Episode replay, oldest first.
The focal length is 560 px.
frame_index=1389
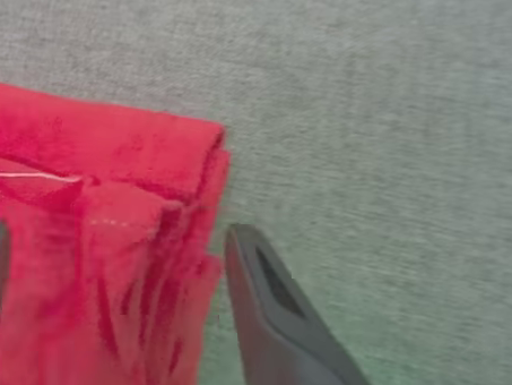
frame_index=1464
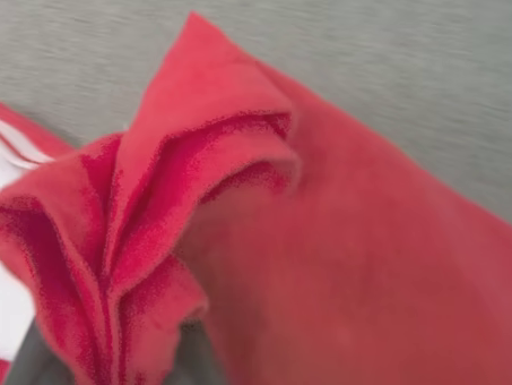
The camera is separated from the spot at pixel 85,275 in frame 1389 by 0.121 m.
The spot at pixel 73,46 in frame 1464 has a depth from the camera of 0.247 m.
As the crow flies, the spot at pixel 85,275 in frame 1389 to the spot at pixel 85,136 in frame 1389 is 0.035 m.
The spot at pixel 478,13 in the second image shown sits 0.243 m from the camera.
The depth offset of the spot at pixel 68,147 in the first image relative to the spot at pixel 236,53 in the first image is -0.026 m.
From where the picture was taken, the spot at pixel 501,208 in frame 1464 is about 0.213 m away.
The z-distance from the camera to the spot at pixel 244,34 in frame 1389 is 0.159 m.
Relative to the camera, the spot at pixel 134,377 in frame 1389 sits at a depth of 0.121 m.
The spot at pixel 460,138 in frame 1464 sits 0.222 m from the camera.
